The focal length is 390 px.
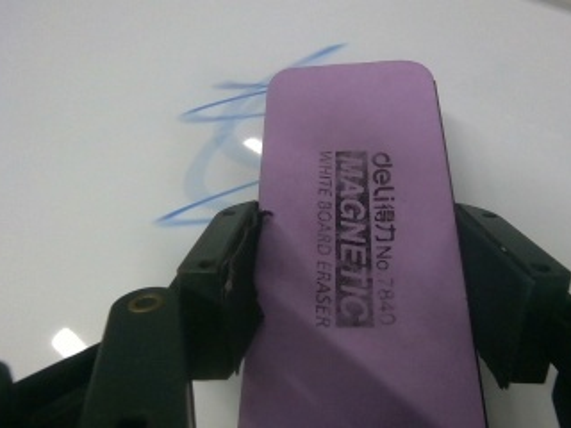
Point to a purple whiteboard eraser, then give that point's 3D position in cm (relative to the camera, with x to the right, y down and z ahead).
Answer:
[366, 259], at (1.7, 1.0, 8.2)

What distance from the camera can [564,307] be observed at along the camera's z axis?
63mm

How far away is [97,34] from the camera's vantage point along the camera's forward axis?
18.6 cm

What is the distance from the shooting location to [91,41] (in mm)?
184

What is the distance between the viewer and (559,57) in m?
0.139

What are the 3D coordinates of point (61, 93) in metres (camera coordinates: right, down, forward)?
(-0.096, -0.052, 0.173)

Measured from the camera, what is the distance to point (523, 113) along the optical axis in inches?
5.21

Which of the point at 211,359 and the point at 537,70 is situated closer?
the point at 211,359

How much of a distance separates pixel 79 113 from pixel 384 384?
0.520 feet

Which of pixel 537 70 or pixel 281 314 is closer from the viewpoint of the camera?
pixel 281 314

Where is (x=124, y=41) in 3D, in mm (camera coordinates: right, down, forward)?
(-73, -78, 181)

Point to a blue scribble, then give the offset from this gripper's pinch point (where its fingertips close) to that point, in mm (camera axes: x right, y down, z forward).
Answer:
[222, 106], offset (-42, -49, 44)

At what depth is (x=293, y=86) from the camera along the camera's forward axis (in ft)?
0.332

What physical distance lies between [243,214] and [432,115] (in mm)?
52

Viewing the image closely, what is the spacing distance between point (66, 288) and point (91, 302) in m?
0.011

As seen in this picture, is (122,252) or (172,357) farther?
(122,252)

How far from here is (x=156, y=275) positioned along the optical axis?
0.130 m

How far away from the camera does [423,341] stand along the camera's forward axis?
7.4 centimetres

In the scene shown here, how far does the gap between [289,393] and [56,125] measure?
14.9 cm
